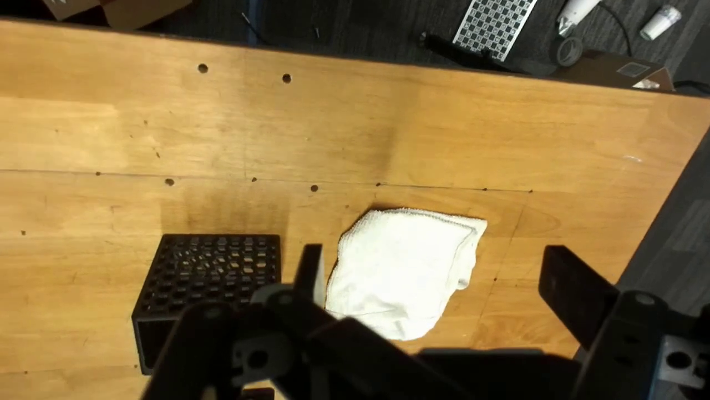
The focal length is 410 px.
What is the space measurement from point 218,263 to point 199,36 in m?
0.936

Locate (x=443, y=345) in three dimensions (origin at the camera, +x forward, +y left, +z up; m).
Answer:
(0.678, -0.145, -0.239)

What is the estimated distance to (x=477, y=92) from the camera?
458 millimetres

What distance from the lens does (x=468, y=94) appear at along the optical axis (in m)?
0.457

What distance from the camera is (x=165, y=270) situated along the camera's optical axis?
0.421 meters

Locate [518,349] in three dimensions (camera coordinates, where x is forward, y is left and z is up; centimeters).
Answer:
(71.8, -28.6, -25.8)

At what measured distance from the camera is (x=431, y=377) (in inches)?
3.02

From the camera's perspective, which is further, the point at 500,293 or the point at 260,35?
the point at 260,35

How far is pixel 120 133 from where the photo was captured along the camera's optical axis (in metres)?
0.412

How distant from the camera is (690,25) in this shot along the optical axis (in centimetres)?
138.4

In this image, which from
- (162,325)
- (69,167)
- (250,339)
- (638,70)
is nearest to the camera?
(250,339)

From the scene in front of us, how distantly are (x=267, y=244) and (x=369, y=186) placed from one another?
141mm

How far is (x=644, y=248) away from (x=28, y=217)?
2185mm

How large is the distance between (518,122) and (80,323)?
60.4 cm

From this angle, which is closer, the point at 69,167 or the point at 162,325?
the point at 162,325

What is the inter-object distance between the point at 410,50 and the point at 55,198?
1.080m

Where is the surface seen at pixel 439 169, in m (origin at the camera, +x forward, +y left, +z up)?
(0.502, -0.102, 0.041)

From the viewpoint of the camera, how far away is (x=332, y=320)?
0.100 metres

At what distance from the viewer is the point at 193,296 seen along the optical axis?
39.3 centimetres

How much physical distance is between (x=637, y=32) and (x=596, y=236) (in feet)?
3.731

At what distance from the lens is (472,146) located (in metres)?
0.494

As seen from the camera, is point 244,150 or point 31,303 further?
point 31,303

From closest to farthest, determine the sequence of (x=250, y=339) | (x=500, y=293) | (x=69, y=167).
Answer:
(x=250, y=339) < (x=69, y=167) < (x=500, y=293)
